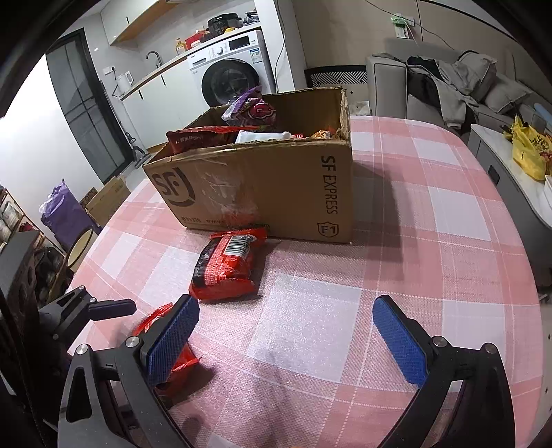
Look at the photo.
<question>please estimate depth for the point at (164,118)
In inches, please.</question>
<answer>80.1 in or so.</answer>
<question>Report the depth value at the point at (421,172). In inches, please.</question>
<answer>Looks like 10.3 in.</answer>
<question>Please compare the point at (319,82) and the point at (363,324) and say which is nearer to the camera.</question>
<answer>The closer one is the point at (363,324).</answer>
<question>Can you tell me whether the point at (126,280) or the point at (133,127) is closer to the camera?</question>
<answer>The point at (126,280) is closest.</answer>
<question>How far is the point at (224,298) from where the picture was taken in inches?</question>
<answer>Its depth is about 7.6 in.</answer>
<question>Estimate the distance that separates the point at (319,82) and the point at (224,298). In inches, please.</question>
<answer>Straight line: 102.3 in.</answer>
